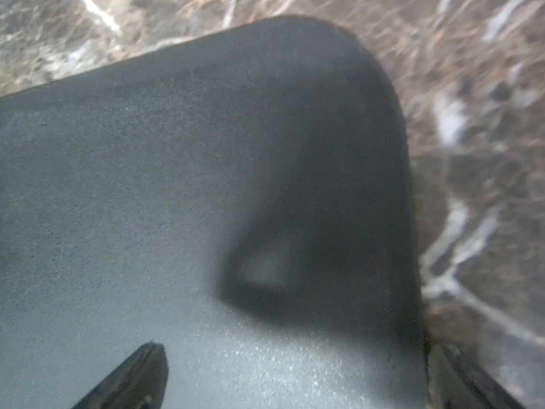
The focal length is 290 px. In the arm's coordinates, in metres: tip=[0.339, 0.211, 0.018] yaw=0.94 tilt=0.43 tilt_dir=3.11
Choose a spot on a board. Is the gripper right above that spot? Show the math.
Board: at (105, 192)
Going straight down, the gripper lands at: (299, 340)
Offset right in the image ≈ -0.080 m
Offset up in the image ≈ 0.045 m
Image right, in the arm's axes = (cos(yaw), sin(yaw)) = (cos(0.94), sin(0.94)) = (0.590, 0.808)
Image up, in the arm's axes = (-sin(yaw), cos(yaw)) = (-0.808, 0.590)
Move = offset right * image right + offset up * image up = -0.080 * (0.590, 0.808) + 0.045 * (-0.808, 0.590) = (-0.084, -0.038) m
Target = tip + move = (0.339, 0.211) + (-0.084, -0.038) = (0.255, 0.173) m
Length of the move = sqrt((-0.084)^2 + (-0.038)^2) = 0.092 m
Lined up (within 0.02 m)? 0.092 >= 0.02, so no
